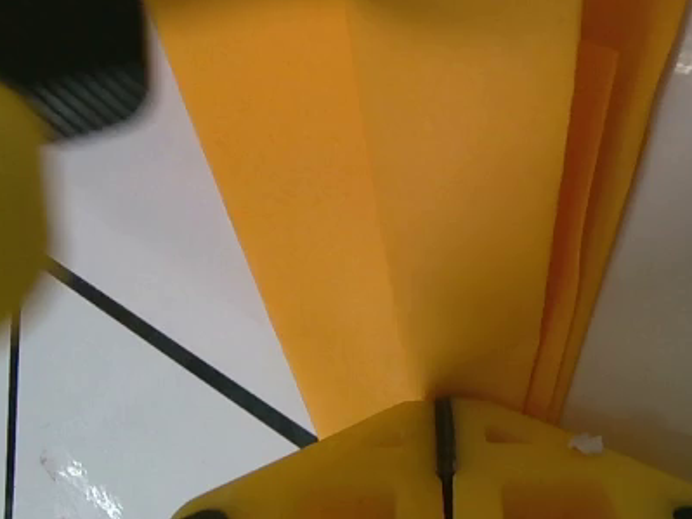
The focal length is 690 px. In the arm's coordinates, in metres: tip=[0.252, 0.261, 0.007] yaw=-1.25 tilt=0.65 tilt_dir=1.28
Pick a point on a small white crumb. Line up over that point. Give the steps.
Small white crumb: pixel (583, 443)
Where the gripper would land: (456, 434)
Error right in the image: about 0.021 m
Error up in the image: about 0.007 m
Image right, in the arm's axes = (cos(yaw), sin(yaw)) = (cos(-1.25), sin(-1.25)) = (0.315, -0.949)
Image up, in the arm's axes = (-sin(yaw), cos(yaw)) = (0.949, 0.315)
Move = error right * image right + error up * image up = 0.021 * (0.315, -0.949) + 0.007 * (0.949, 0.315) = (0.013, -0.018) m
Goal = tip + move = (0.252, 0.261) + (0.013, -0.018) = (0.265, 0.243) m
Distance to move = sqrt(0.013^2 + (-0.018)^2) = 0.022 m
Lined up already (within 0.02 m)? 0.022 >= 0.02, so no
